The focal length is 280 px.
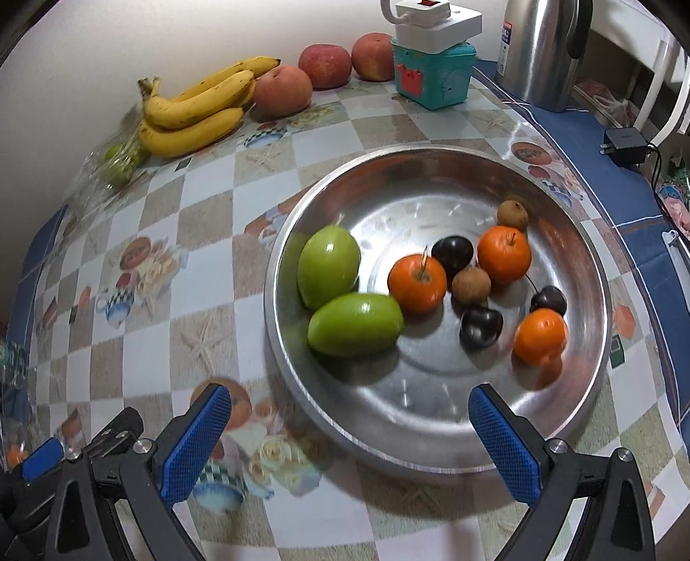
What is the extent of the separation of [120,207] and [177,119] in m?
0.143

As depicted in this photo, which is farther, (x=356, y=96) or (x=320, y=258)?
(x=356, y=96)

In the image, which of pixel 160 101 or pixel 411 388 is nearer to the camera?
pixel 411 388

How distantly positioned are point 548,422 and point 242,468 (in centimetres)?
19.3

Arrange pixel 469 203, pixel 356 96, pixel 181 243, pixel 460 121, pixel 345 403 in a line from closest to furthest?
pixel 345 403
pixel 469 203
pixel 181 243
pixel 460 121
pixel 356 96

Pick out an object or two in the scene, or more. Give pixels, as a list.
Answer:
- steel bowl (593, 283)

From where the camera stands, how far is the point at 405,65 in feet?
0.814

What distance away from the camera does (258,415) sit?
162 mm

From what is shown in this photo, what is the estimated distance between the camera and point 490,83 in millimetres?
311

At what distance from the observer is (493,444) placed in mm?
78

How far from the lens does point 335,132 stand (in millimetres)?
270

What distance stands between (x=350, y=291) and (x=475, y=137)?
0.217 metres

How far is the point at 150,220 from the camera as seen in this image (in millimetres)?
261

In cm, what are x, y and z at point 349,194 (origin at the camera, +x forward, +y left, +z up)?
(20.5, -0.3, 6.5)

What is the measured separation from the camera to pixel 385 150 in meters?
0.204

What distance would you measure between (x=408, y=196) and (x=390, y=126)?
4.27 inches

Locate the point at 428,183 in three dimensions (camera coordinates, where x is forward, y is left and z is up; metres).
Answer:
(0.213, -0.067, 0.080)

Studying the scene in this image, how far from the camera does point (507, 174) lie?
187mm
